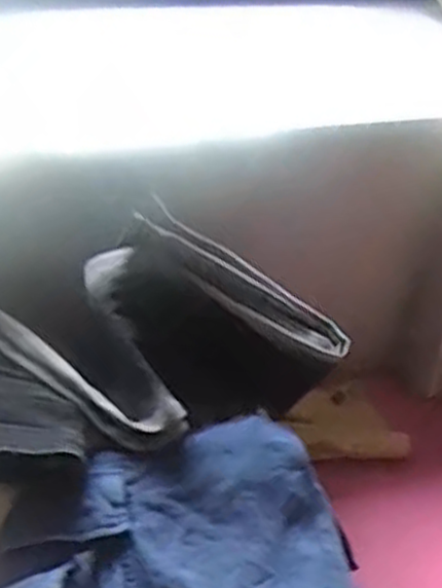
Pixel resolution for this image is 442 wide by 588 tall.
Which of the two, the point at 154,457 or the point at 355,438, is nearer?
the point at 154,457

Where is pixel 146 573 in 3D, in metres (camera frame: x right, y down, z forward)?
(-0.059, 0.222, 0.635)

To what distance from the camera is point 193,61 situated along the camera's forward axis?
4.014 feet

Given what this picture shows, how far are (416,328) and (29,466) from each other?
53.9cm

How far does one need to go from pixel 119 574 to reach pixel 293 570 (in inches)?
5.60

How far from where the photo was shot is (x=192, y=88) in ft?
4.16

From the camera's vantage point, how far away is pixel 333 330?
73.4cm

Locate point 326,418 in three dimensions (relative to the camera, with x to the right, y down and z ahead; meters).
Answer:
(0.122, 0.146, 0.949)

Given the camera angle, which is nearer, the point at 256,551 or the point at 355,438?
the point at 256,551

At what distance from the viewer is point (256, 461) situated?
0.69 meters

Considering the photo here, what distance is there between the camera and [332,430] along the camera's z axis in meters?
0.94

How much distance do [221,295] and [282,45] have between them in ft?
2.24

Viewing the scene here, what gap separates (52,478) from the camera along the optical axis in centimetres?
63.9

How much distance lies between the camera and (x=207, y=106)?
4.283 feet

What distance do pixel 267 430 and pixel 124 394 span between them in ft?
0.42

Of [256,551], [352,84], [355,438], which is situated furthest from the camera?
[352,84]

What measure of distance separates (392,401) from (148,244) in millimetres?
442

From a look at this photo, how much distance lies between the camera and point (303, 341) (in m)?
0.72

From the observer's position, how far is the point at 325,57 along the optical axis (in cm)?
131.6

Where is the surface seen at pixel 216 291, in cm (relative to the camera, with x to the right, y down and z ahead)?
(-0.4, -0.1, 69.7)

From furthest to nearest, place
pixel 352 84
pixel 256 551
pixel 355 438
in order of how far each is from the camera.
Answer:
1. pixel 352 84
2. pixel 355 438
3. pixel 256 551

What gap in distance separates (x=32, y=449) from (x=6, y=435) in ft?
0.08
